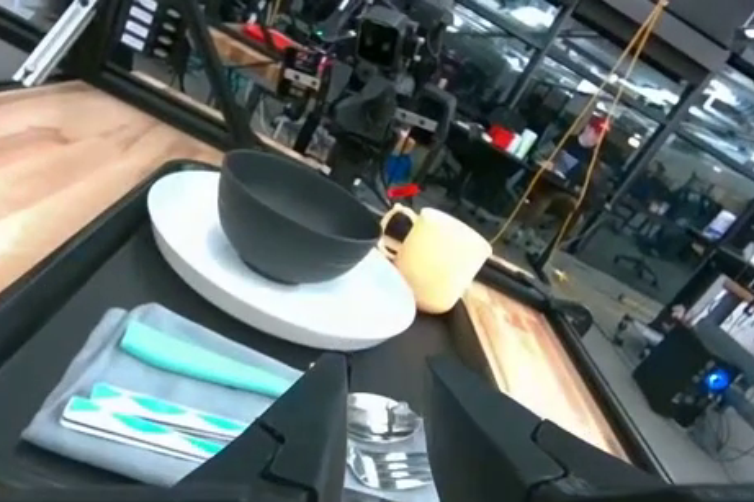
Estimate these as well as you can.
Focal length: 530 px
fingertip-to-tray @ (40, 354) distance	26.7 centimetres
